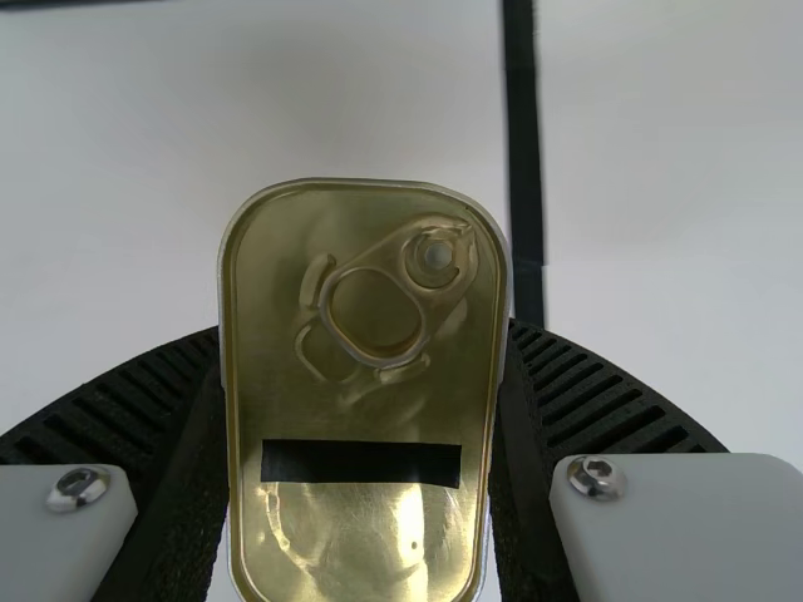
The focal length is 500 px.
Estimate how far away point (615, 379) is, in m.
0.090
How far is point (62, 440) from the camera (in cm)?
7.5
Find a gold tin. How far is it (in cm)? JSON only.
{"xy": [364, 287], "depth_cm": 9.0}
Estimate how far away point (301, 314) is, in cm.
9.0
